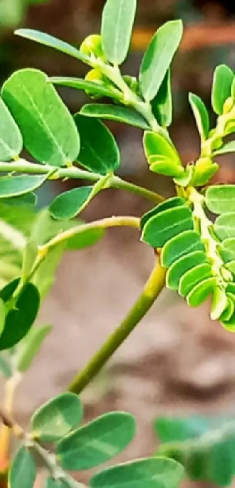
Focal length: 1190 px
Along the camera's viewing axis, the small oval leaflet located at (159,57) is 13.0 cm out.
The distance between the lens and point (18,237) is 15.2 cm.
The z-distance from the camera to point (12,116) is 12.8 cm.
